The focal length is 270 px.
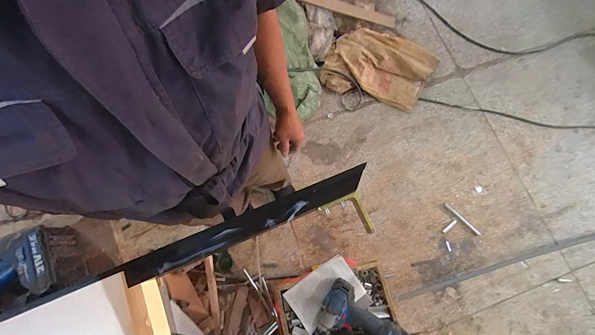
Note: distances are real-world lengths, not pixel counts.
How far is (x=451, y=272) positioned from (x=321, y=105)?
3.579 ft

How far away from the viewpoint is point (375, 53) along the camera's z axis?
5.229 feet

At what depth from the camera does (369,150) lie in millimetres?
1481

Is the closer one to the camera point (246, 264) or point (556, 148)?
point (246, 264)

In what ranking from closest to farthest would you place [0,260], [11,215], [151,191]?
[151,191] → [0,260] → [11,215]

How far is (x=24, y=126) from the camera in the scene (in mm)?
202

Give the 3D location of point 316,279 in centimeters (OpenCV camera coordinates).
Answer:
(5.5, 32.7, 79.9)

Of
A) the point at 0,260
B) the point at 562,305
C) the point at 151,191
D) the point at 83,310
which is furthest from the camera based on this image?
the point at 562,305

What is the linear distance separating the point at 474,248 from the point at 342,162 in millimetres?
773

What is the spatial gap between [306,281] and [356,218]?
0.689m

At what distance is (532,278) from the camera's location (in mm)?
1315

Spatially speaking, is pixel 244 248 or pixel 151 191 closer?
pixel 151 191

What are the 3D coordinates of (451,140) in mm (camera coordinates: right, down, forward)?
(858, -149, 1522)

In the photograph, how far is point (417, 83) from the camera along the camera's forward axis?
1.616 metres

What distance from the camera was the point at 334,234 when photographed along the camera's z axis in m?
1.391

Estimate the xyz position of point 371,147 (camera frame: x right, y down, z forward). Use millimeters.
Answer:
(402, -106, 1488)

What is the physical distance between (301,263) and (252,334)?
0.375 metres

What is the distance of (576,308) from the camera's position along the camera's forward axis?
1261 millimetres

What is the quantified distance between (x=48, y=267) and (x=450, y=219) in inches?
60.08

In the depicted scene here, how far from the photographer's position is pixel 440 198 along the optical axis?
1.438 m

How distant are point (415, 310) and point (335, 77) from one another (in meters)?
1.256

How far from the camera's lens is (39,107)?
0.662 feet

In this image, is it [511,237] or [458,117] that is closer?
[511,237]
